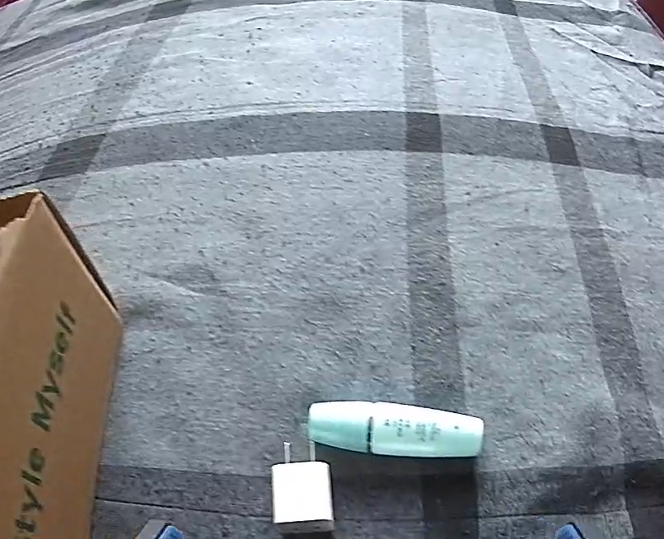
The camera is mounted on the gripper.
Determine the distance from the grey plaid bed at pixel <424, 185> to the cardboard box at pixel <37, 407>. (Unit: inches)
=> roughly 11.4 inches
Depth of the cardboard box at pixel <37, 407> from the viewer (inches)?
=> roughly 7.9 inches
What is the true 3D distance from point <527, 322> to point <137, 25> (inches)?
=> roughly 23.5 inches
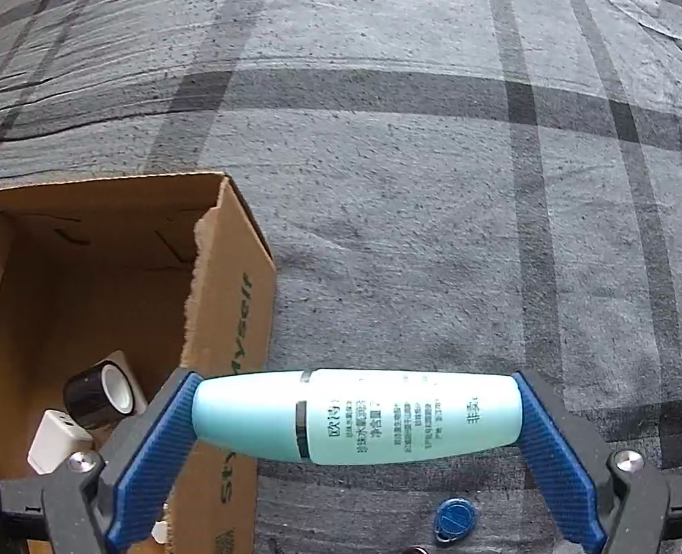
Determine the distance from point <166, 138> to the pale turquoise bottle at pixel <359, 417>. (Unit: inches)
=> roughly 14.0 inches
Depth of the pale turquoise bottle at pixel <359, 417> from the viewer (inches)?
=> roughly 4.0 inches
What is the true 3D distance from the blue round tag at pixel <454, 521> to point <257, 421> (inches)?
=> roughly 8.0 inches
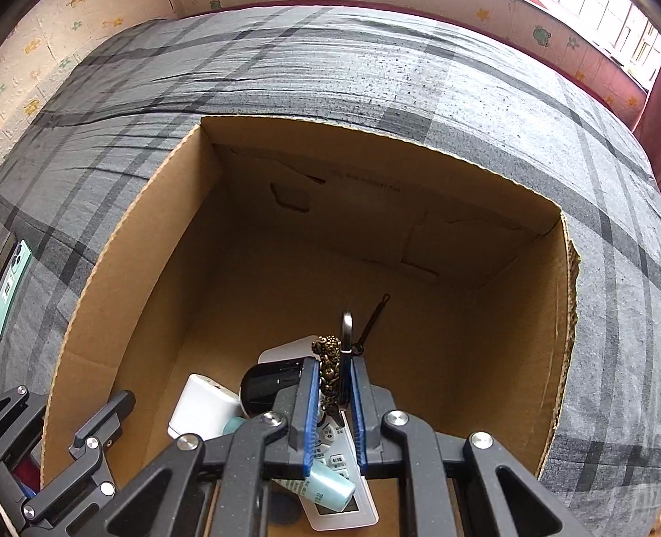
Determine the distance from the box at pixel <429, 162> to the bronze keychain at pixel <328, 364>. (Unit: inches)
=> roughly 4.2 inches
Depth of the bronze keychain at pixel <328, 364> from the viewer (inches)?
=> roughly 4.6 inches
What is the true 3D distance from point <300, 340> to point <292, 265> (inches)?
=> roughly 2.6 inches
